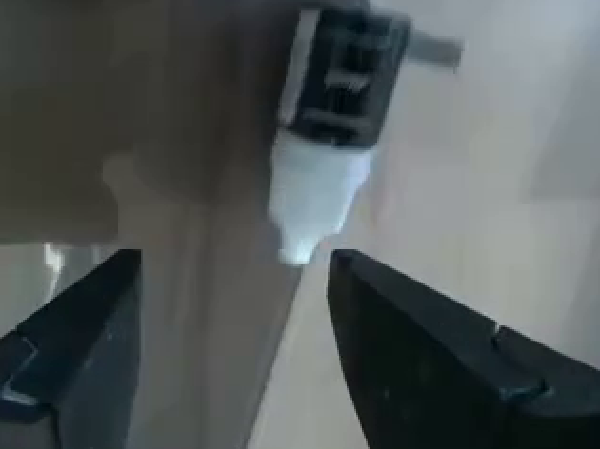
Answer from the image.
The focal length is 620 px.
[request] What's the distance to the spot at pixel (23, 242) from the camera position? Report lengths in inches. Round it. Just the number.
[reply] 4
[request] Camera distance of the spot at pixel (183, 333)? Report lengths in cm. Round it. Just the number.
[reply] 13
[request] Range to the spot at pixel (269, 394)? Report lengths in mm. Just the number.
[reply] 150
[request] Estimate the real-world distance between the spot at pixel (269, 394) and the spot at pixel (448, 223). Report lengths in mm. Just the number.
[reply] 57
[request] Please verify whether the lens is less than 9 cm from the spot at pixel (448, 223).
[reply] Nope
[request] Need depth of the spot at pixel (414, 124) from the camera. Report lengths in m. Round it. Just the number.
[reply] 0.13
